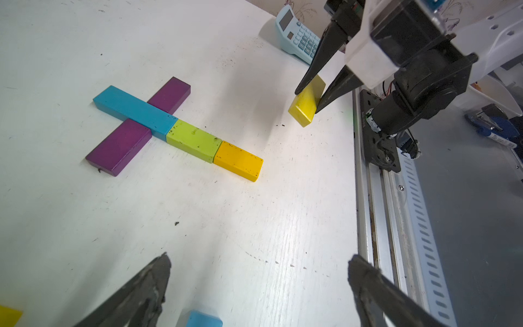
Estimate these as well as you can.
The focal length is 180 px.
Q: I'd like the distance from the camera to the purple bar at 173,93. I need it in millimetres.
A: about 252 millimetres
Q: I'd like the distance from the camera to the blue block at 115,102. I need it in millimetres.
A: about 218 millimetres
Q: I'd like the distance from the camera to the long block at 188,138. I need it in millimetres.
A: about 225 millimetres
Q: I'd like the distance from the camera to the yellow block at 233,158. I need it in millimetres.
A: about 231 millimetres
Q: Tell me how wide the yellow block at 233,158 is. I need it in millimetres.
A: about 30 millimetres
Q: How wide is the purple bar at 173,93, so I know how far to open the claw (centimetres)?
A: about 3.4 centimetres
